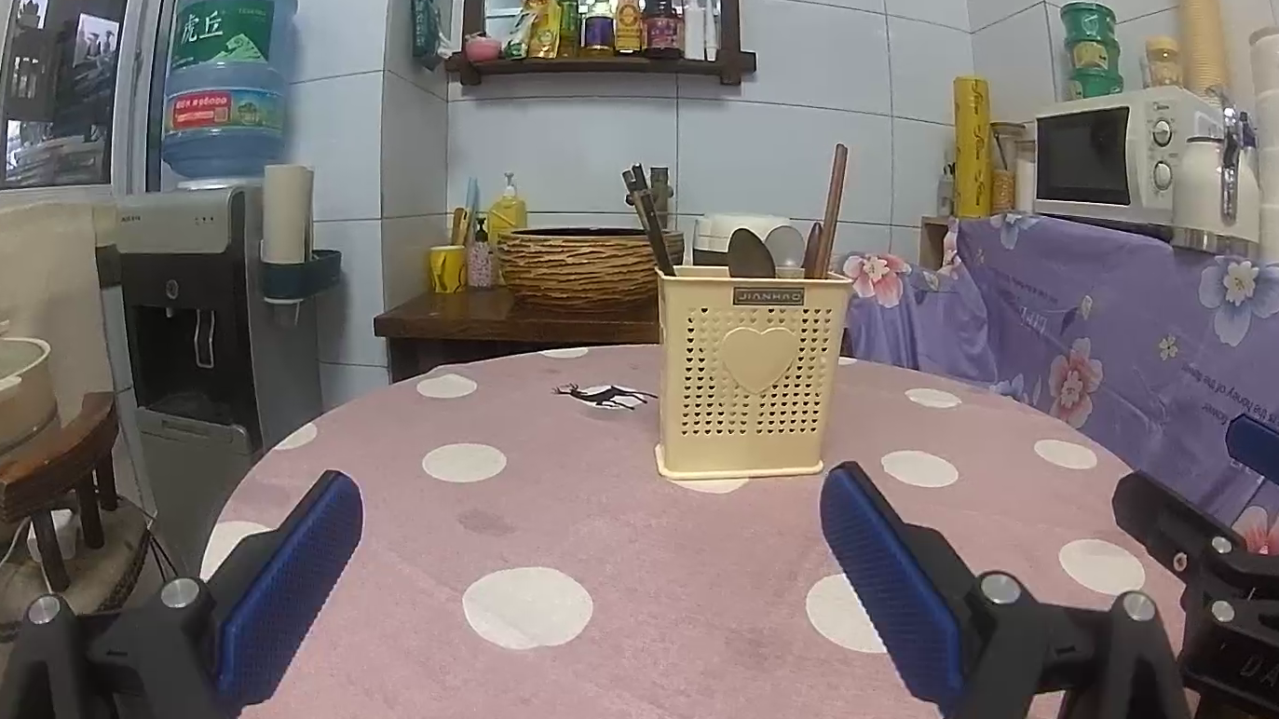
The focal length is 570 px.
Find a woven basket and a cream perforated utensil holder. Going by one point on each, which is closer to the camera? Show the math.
Woven basket: at (561, 268), depth ≈ 102.9 cm
Cream perforated utensil holder: at (747, 348), depth ≈ 39.6 cm
Depths: 39.6 < 102.9
Answer: cream perforated utensil holder
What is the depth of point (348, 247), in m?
1.07
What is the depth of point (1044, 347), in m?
0.81
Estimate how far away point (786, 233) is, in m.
0.45
